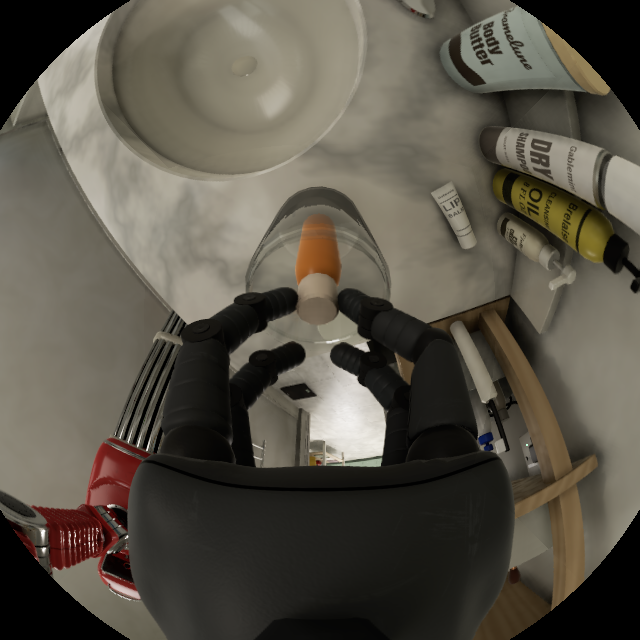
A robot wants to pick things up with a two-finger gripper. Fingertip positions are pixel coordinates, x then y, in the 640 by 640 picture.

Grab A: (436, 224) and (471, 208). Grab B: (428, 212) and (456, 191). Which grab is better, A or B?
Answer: A

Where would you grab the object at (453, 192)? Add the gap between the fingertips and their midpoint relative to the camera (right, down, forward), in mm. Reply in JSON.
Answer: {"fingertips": [[439, 225], [469, 209]], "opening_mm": 46, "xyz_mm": [158, -121, 210]}

